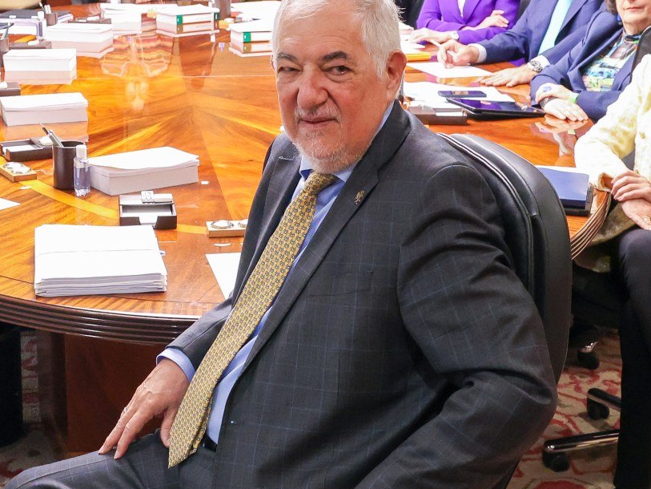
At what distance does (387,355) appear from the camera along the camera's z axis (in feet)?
5.30

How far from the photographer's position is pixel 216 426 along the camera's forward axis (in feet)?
6.00

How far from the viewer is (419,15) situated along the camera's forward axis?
5.85 metres

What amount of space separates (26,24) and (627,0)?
2674 millimetres

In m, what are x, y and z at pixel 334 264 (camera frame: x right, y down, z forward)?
(0.01, 0.03, 1.64)

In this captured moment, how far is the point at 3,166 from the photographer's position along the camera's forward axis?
115 inches

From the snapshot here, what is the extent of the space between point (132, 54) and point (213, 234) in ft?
8.19

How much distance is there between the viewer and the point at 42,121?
3377mm

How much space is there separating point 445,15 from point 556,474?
110 inches

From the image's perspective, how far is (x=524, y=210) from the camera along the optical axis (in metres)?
1.61

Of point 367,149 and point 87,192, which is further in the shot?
point 87,192

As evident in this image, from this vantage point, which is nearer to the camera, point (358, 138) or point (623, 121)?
point (358, 138)

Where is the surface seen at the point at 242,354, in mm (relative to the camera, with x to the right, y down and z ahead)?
(-126, 165, 1797)

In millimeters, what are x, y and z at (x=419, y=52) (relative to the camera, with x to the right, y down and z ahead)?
(370, -764, 4780)

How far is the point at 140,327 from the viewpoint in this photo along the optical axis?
6.62ft

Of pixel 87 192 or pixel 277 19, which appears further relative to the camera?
pixel 87 192

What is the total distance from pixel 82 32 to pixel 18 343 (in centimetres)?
203

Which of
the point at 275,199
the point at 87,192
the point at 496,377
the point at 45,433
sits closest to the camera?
the point at 496,377

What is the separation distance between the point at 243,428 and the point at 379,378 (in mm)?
204

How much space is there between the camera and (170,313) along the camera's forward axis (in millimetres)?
2020

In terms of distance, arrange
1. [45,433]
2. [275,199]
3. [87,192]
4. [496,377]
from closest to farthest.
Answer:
1. [496,377]
2. [275,199]
3. [87,192]
4. [45,433]

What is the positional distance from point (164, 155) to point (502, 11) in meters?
2.73

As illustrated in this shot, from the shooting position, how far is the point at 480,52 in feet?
14.7
